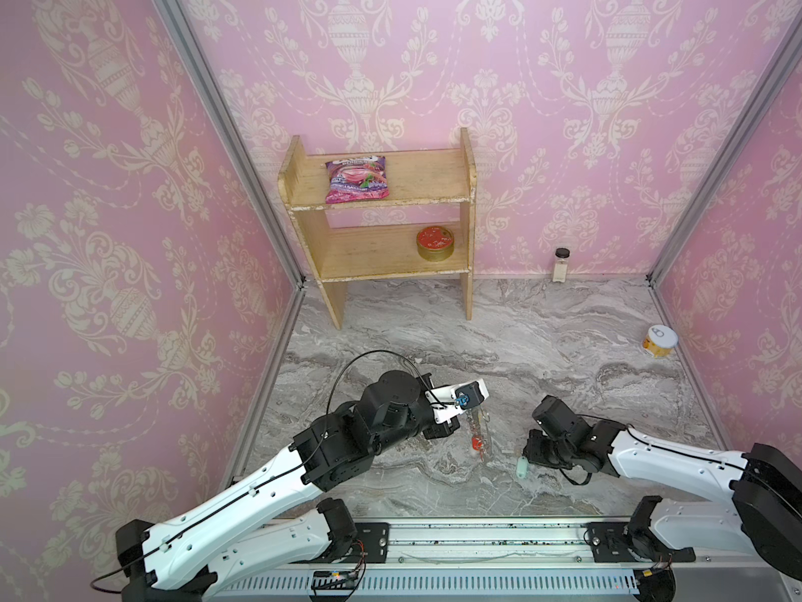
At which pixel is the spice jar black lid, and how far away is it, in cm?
(560, 267), 118.1 cm
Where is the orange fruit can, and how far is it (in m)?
(659, 340), 1.006 m
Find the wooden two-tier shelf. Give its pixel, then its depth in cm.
(339, 258), 98.5 cm
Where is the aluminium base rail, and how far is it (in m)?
(432, 540), 0.763 m
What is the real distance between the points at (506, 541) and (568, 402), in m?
0.357
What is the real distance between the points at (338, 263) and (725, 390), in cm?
105.4
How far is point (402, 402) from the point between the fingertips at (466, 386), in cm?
21.4
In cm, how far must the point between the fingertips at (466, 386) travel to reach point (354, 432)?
22.2
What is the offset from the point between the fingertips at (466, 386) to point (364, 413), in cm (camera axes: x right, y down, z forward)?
-13.7, -0.2, -18.3
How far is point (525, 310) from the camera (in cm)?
114.7
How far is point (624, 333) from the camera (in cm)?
109.1
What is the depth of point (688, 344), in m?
1.100
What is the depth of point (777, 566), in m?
0.448
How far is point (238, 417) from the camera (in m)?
0.948
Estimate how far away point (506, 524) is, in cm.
78.1
